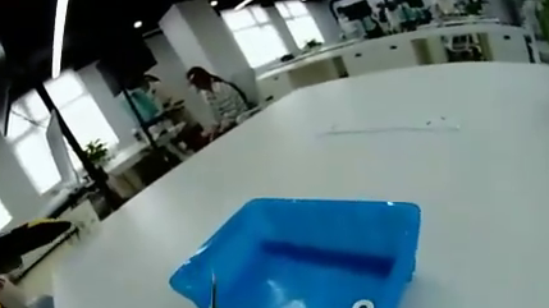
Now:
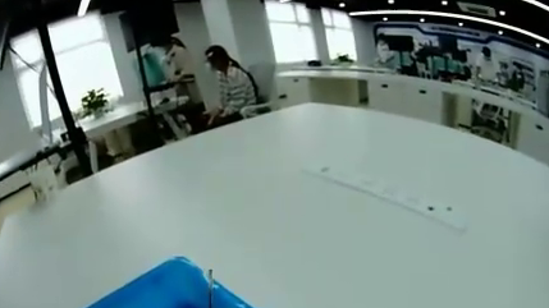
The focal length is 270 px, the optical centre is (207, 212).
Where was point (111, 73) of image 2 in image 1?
[102, 123]
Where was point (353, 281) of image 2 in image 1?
[390, 184]
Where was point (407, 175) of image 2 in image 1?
[401, 109]
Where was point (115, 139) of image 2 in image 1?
[125, 182]
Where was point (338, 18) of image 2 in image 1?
[294, 7]
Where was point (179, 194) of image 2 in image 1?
[219, 185]
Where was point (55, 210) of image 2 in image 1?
[98, 241]
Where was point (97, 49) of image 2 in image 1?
[82, 104]
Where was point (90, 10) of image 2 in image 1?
[63, 70]
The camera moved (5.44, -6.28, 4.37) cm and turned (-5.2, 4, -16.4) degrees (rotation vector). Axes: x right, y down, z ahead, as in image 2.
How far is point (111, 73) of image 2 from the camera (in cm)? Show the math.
Match in image 1: (102, 123)
Lens distortion: too large to triangulate
Depth by eye ≈ 365.6 cm
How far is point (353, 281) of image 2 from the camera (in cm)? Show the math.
Match in image 1: (390, 184)
Lens distortion: too large to triangulate
Depth by eye ≈ 22.2 cm
